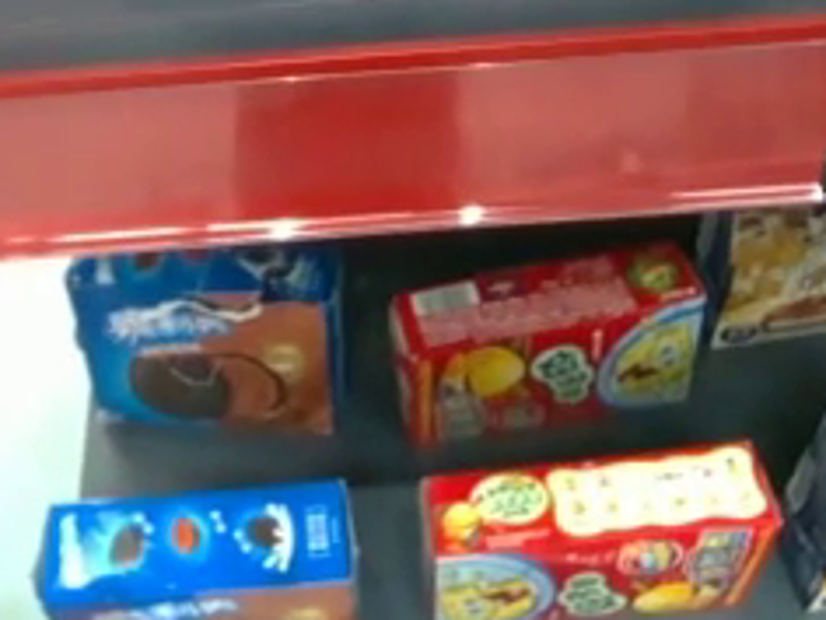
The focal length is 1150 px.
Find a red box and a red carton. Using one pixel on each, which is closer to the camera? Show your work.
Red box: at (628, 534), depth ≈ 46.4 cm
Red carton: at (551, 341), depth ≈ 53.4 cm
Depths: 46.4 < 53.4
Closer: red box
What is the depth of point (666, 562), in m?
0.479
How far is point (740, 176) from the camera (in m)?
0.232
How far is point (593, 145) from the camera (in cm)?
22.9
